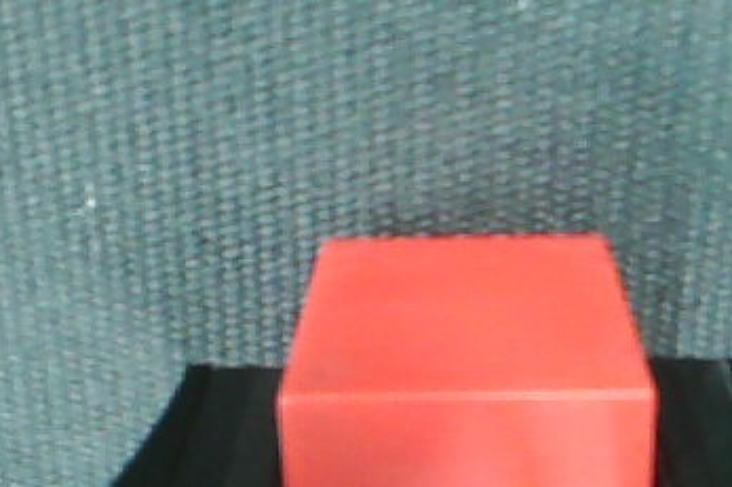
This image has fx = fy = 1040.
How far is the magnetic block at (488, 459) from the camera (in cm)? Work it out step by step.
Actual size ≈ 3.3 cm
Edge pixels: (284, 462), (653, 458)
Size in pixels = √((653 - 284)² + (462 - 458)²) = 369 px
Distance = focal length × actual size / size in pixels = 1040 × 3.3 / 369 = 9.3 cm
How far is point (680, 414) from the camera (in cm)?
10.7
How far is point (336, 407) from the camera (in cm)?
8.9
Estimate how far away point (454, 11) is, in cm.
11.8
